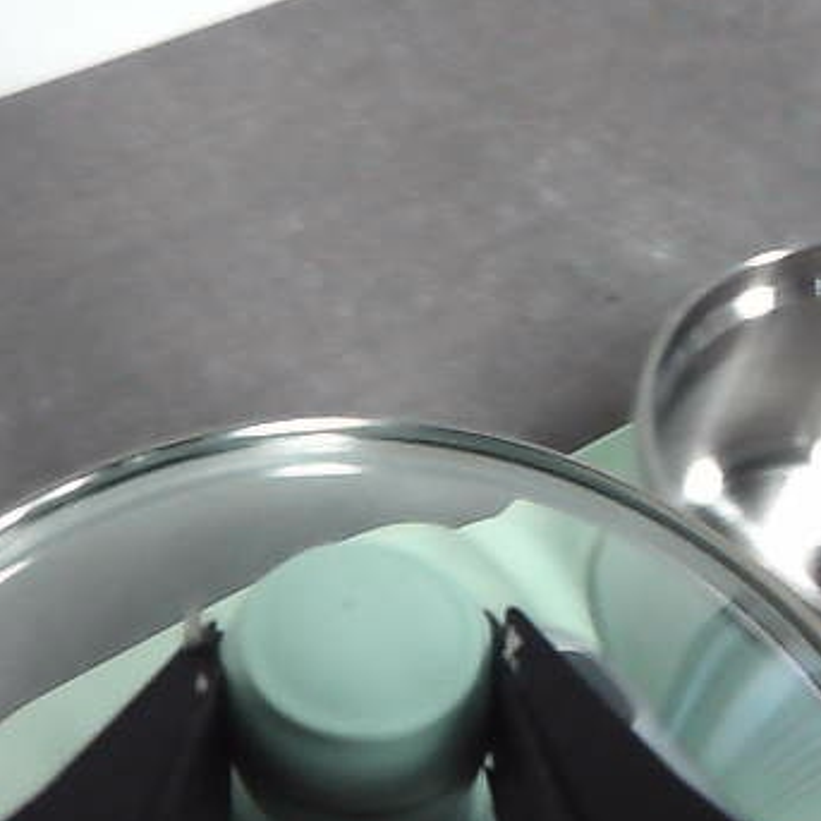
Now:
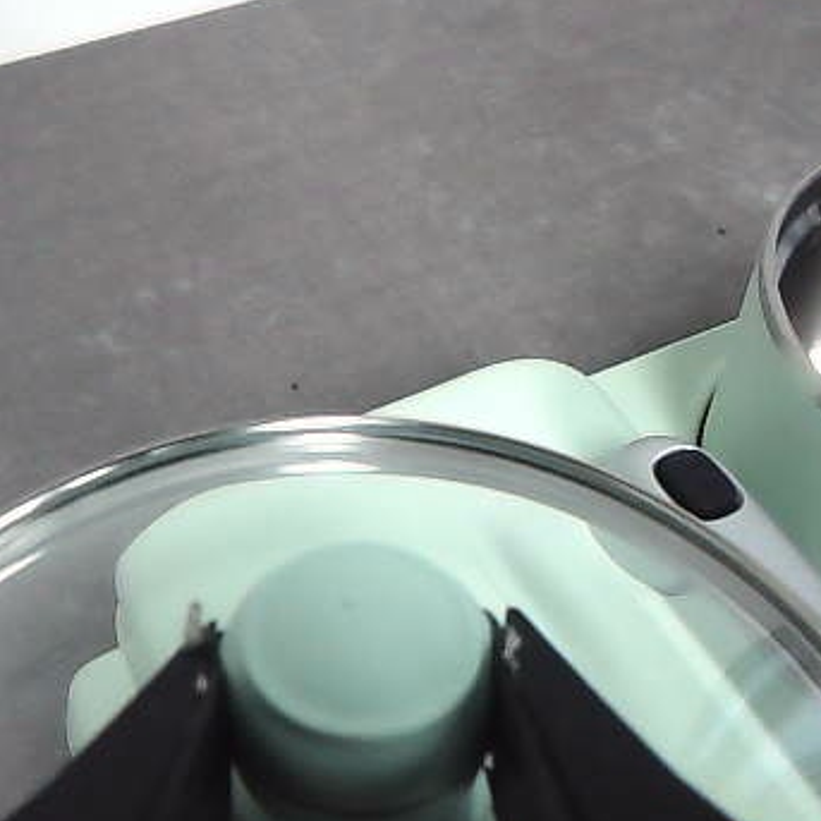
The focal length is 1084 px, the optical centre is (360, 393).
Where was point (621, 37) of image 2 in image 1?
[495, 81]
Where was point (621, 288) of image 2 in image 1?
[511, 372]
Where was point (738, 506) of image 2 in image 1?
hidden
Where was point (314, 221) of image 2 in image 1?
[181, 318]
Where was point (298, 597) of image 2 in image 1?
moved
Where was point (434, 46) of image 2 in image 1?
[300, 104]
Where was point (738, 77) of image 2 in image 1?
[618, 119]
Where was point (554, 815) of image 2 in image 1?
on the gripper
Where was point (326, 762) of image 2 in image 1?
moved
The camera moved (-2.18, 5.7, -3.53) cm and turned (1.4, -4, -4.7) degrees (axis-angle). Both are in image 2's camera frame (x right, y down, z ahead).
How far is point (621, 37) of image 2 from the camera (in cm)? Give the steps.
Same point in image 1: (495, 81)
Lens distortion: small
Corrected for the turn = (495, 81) rotated by (-1.4, 4, 4.7) degrees = (596, 121)
Shift in y = 121 - 37 = 84 px
Pixels from centre = 121 - 393 = -272 px
Depth = (focal length · move down - pixels from centre · move ahead) / shift = (1084 · 5.7 - (-272) · (-3.53)) / 84 = (6178.8 - 960.16) / 84 = 5218.64 / 84 = 62.1 cm
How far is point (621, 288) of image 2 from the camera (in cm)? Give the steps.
Same point in image 1: (511, 372)
Lens distortion: small
Corrected for the turn = (511, 372) rotated by (-1.4, 4, 4.7) degrees = (589, 414)
Shift in y = 414 - 288 = 126 px
Pixels from centre = 414 - 393 = 21 px
Depth = (focal length · move down - pixels from centre · move ahead) / shift = (1084 · 5.7 - 21 · (-3.53)) / 126 = (6178.8 - (-74.13)) / 126 = 6252.93 / 126 = 49.6 cm
